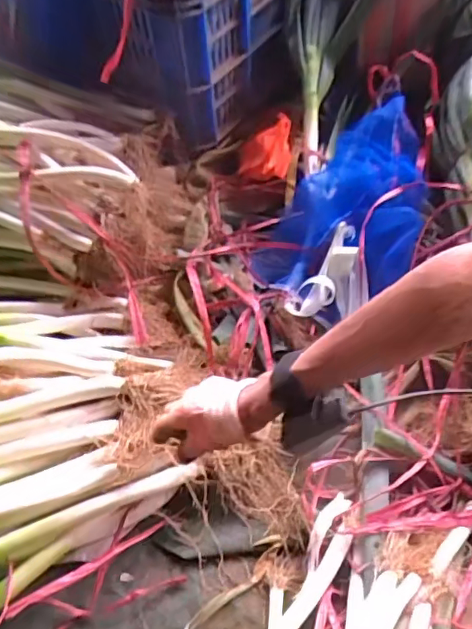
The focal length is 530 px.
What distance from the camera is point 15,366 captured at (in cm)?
68.7

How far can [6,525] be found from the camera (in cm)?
59.5

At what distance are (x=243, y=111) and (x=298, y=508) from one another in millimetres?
607

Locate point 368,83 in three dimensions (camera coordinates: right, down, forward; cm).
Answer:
(20.5, -34.7, 85.6)

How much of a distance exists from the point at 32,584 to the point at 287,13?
2.880 ft

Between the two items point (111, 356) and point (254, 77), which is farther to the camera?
point (254, 77)

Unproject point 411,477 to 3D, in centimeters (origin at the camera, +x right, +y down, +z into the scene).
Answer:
(21.9, 20.5, 63.6)

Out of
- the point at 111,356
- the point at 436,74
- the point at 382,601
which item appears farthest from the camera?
the point at 436,74

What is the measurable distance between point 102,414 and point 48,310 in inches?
7.40

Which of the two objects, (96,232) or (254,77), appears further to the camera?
(254,77)

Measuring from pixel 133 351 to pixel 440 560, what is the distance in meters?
0.46

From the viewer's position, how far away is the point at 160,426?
541 mm

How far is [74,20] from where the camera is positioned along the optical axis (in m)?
0.82

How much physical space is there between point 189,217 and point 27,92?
0.31 meters

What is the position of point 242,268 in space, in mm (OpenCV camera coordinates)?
(11, -60, 776)

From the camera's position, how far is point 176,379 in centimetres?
67.9

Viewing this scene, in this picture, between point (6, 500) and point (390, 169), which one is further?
point (390, 169)

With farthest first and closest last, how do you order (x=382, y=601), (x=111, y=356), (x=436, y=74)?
1. (x=436, y=74)
2. (x=111, y=356)
3. (x=382, y=601)

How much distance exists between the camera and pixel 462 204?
2.436ft

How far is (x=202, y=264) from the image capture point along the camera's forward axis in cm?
78.2

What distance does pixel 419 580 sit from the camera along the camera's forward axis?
21.91 inches

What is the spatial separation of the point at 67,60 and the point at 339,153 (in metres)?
0.43

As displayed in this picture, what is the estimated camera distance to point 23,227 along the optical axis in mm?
745
